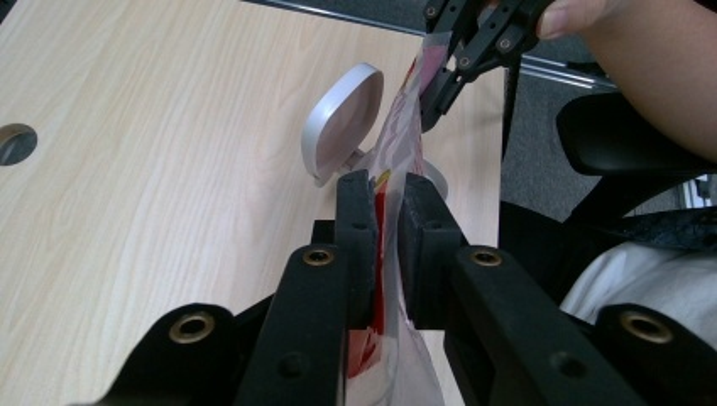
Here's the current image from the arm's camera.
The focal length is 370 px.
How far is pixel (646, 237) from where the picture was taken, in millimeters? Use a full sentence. From where the picture was taken, pixel (646, 237) is about 401 mm away.
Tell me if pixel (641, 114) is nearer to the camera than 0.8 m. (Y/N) Y
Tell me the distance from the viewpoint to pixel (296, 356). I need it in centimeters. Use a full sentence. The depth of pixel (296, 356) is 5.3 cm.
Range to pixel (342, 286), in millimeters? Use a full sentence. In this image, the depth of pixel (342, 286) is roughly 68 mm.
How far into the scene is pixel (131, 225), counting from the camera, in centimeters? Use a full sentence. Relative to the camera, pixel (131, 225) sits at a depth of 35.6 cm.
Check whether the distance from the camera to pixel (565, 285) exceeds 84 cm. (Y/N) N
